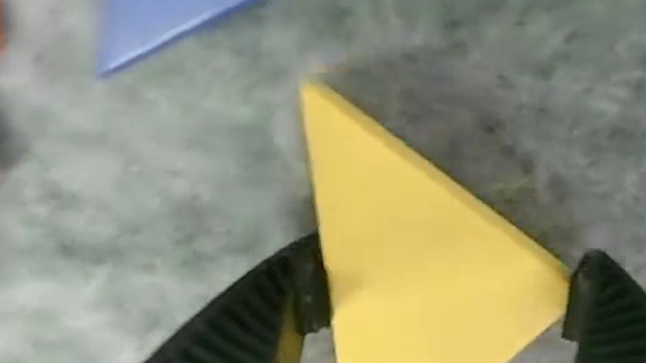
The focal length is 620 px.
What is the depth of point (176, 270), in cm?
13.4
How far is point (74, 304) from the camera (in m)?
0.140
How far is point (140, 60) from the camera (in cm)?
10.7
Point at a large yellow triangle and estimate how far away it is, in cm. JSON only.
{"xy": [440, 286], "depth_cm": 11.3}
